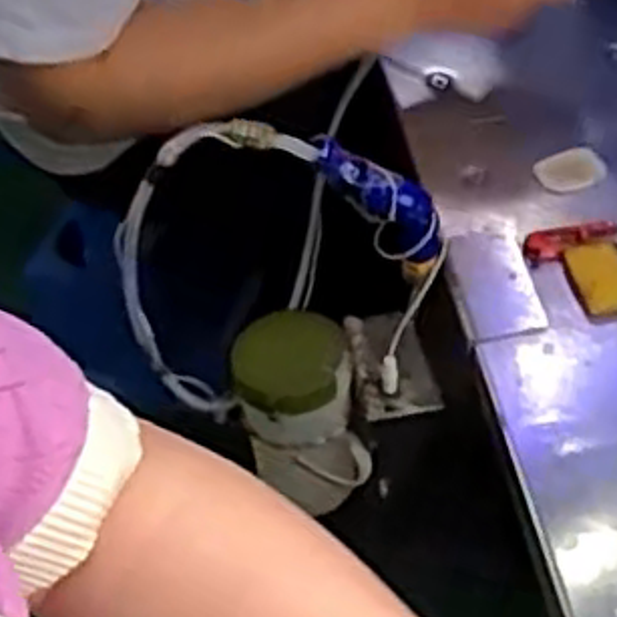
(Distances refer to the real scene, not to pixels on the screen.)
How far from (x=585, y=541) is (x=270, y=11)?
395 mm

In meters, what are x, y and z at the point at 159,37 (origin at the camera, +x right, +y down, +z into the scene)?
(-0.098, -0.180, 0.788)

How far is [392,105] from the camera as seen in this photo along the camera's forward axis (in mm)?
836

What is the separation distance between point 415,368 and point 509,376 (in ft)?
0.28

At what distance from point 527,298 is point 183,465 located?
37.7cm

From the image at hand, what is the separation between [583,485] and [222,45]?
373 millimetres

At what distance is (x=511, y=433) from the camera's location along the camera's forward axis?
2.165 ft

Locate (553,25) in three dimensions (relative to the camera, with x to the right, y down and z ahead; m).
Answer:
(0.186, -0.216, 0.879)

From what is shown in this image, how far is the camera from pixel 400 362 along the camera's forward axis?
29.81 inches

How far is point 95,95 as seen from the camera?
0.80 meters

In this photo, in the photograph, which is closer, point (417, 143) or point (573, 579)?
point (573, 579)

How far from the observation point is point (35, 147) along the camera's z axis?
1.04 meters

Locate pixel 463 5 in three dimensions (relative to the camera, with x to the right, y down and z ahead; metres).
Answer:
(0.102, -0.200, 0.763)

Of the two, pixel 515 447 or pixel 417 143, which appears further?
pixel 417 143

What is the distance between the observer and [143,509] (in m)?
0.38

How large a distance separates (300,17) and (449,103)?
130 millimetres

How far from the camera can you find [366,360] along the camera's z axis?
2.507ft

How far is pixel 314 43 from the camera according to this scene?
0.79 metres

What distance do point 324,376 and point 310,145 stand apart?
0.513ft

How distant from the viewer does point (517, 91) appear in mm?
846
